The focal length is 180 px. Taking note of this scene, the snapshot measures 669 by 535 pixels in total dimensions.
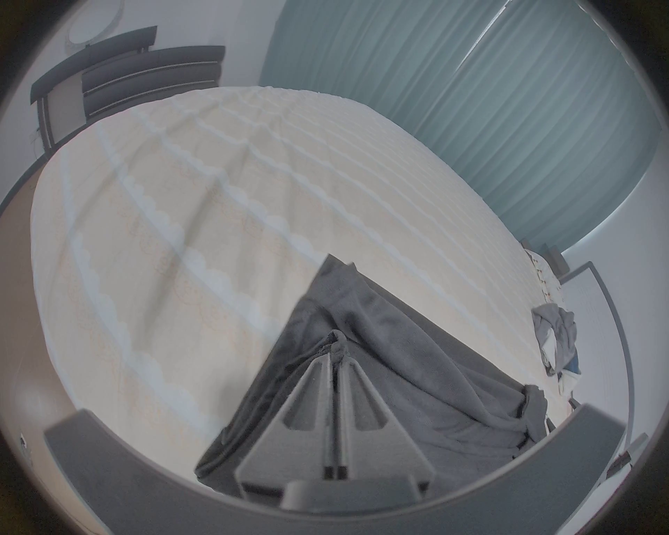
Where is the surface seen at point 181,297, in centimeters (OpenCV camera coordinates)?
(-10.4, 2.1, 10.0)

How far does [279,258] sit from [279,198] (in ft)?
0.244

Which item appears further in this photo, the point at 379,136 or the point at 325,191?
the point at 379,136

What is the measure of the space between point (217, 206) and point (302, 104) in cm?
47.6

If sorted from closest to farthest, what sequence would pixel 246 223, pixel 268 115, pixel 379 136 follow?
pixel 246 223, pixel 268 115, pixel 379 136

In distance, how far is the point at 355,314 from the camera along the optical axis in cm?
13.3

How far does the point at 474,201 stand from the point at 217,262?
99.4 cm

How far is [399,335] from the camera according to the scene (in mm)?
140

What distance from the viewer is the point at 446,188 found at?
50.5 cm

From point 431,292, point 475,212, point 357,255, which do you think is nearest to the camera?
point 357,255

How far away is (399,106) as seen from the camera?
1.019 metres

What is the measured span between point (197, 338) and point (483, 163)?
168.9 cm

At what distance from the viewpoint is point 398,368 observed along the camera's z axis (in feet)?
0.428

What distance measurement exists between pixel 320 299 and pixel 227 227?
10.0 cm

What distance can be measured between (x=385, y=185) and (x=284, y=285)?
0.265 metres

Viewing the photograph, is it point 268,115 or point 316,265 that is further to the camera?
point 268,115

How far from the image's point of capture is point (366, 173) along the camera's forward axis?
294 mm

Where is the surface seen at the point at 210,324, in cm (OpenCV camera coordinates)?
(-8.1, 3.8, 10.2)

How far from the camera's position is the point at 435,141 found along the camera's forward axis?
107.0cm

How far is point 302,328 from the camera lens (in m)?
0.124

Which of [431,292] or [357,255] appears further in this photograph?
[431,292]

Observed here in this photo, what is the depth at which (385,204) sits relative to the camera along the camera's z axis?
0.265 m

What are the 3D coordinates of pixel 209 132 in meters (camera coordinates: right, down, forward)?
(-0.178, -0.193, 0.189)
